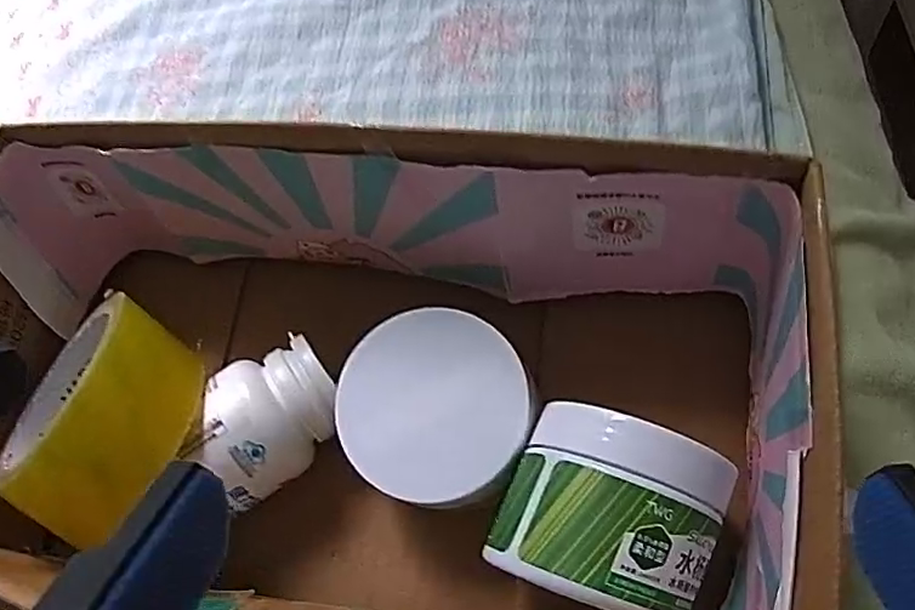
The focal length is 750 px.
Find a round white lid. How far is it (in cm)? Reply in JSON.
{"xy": [436, 397], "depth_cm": 24.9}
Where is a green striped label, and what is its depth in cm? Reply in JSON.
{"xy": [611, 534], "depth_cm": 20.0}
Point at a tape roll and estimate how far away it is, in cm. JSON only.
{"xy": [112, 408], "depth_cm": 21.7}
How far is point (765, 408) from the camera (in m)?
0.24
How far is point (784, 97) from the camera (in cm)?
34.3
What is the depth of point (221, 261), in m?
0.32
